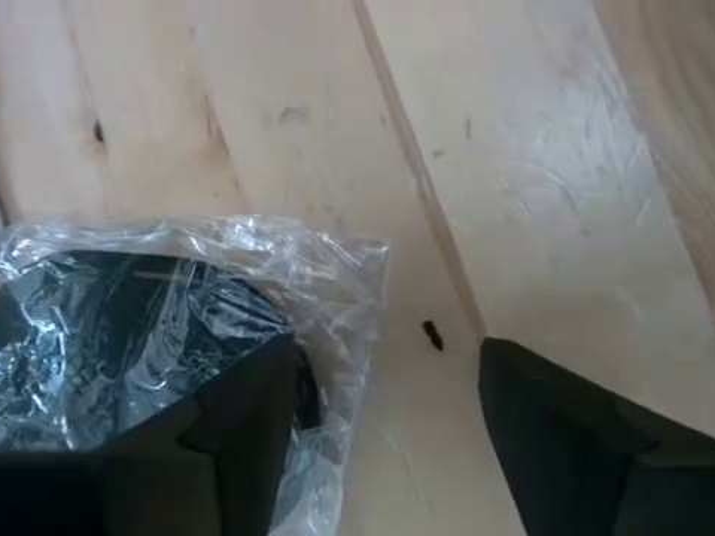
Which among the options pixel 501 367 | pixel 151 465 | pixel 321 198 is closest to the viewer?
pixel 151 465

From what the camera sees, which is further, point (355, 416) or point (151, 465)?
point (355, 416)

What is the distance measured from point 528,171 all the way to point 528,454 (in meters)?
0.057

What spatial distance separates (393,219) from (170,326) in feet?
0.193

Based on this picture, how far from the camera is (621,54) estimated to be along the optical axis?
100 mm

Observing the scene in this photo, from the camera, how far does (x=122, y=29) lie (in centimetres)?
12.3

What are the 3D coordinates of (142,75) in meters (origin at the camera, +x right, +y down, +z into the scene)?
(-0.055, -0.050, 0.123)

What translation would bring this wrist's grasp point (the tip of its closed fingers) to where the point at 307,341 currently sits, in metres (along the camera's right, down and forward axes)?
(-0.019, -0.002, 0.003)

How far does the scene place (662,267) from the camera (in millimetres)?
100

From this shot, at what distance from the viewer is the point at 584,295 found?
103 mm

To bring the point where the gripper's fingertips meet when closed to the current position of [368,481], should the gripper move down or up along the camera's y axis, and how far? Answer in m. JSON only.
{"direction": "down", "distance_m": 0.031}

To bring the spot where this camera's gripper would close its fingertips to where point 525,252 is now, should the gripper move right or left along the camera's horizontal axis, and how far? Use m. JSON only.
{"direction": "right", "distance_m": 0.029}

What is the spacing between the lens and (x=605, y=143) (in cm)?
10.1

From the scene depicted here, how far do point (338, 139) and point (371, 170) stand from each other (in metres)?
0.011

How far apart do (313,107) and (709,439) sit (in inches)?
3.79

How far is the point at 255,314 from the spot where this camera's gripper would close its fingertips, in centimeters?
3.2

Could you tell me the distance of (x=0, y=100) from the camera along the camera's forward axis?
13.2 centimetres

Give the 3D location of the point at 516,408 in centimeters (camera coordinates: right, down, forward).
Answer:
(2.8, 2.5, 8.7)

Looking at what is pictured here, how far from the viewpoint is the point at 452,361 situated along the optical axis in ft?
0.357

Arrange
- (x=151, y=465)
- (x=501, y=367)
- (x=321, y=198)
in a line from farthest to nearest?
(x=321, y=198) > (x=501, y=367) > (x=151, y=465)

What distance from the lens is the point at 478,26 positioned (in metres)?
0.106

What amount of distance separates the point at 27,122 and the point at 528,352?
0.464 ft

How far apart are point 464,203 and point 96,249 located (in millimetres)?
92

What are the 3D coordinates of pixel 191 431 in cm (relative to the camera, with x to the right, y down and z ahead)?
(-2.2, 2.1, 6.2)

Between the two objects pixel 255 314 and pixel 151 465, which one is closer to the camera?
pixel 151 465

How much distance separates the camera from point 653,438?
0.063 m
